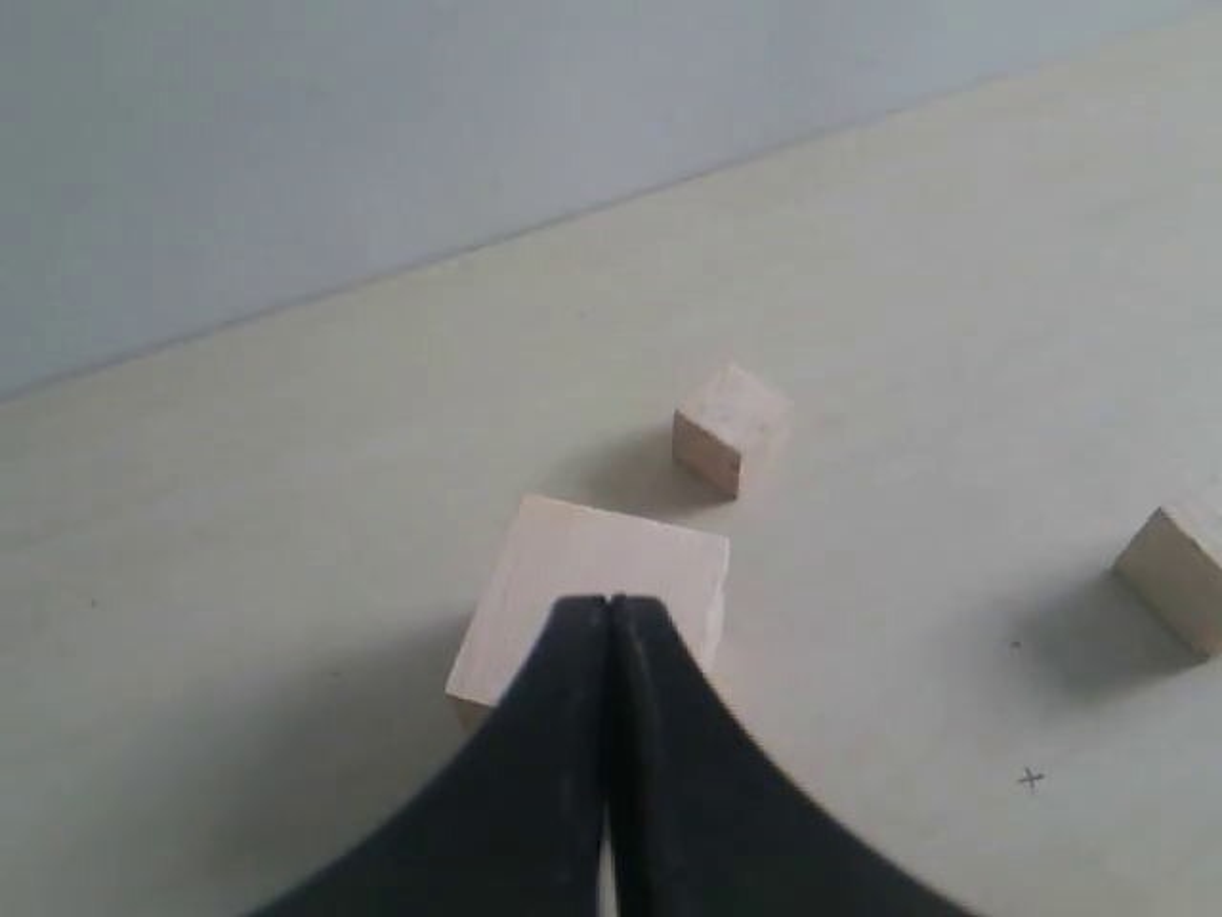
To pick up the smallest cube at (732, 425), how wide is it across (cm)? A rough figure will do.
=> Roughly 5cm.
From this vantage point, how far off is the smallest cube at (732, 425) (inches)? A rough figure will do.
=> Roughly 17in.
